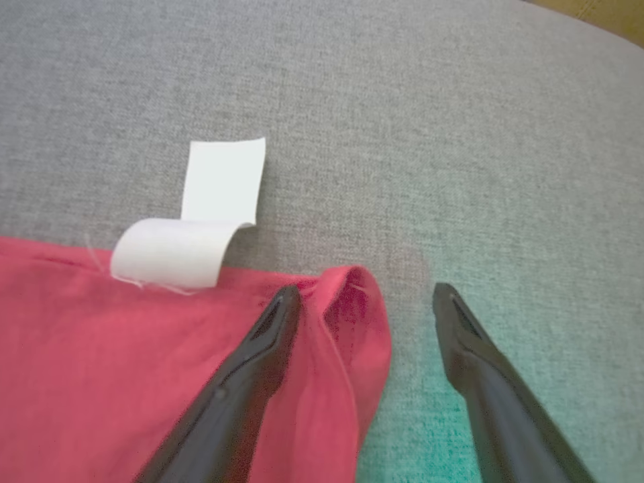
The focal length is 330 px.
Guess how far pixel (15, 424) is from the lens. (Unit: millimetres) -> About 78 millimetres
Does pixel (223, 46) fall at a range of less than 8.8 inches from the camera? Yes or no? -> Yes
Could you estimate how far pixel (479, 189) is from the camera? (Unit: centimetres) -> About 12.4 centimetres
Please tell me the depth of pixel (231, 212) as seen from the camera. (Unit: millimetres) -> About 108 millimetres
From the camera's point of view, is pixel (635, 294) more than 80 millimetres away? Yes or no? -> Yes
